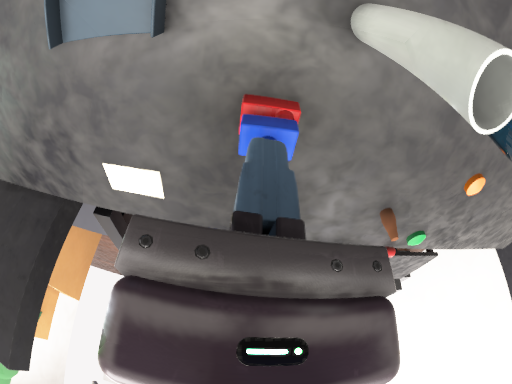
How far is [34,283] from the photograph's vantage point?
25.2 centimetres

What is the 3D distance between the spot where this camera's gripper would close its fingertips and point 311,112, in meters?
0.097

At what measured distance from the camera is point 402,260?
46.26 inches

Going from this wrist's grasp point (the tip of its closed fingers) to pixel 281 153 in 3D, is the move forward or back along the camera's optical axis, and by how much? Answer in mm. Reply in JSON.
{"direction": "back", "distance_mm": 22}

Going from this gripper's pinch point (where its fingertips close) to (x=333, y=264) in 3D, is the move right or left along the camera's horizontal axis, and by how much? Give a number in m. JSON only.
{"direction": "right", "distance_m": 0.022}

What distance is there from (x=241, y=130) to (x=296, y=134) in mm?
42

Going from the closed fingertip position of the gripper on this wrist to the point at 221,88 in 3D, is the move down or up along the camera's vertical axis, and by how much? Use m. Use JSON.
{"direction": "up", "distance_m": 0.074}

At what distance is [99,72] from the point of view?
0.155 meters

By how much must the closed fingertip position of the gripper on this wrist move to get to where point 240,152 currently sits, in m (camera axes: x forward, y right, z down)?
(0.048, -0.016, -0.016)

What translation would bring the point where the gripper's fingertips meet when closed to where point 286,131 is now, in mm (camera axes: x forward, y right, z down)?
(30, 19, -29)

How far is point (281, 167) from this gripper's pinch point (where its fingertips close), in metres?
0.030

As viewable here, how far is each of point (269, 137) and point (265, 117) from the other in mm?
19

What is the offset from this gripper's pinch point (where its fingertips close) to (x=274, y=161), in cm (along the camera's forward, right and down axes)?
(-2.6, 0.5, 0.2)

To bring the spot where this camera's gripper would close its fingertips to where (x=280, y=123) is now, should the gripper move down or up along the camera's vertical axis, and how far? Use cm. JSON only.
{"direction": "up", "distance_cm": 3.6}

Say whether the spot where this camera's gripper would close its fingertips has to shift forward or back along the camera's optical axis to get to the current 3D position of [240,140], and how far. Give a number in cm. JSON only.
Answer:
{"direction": "forward", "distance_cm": 3.9}

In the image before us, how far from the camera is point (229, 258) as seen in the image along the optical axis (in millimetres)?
62

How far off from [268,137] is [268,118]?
0.69 inches

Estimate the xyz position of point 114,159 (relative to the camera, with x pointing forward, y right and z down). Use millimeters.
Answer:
(245, -185, -42)

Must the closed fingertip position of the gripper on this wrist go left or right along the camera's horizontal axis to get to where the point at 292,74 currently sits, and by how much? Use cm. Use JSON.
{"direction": "right", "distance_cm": 2.7}

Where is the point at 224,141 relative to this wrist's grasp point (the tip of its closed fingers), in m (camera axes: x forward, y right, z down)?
(0.093, -0.036, -0.036)
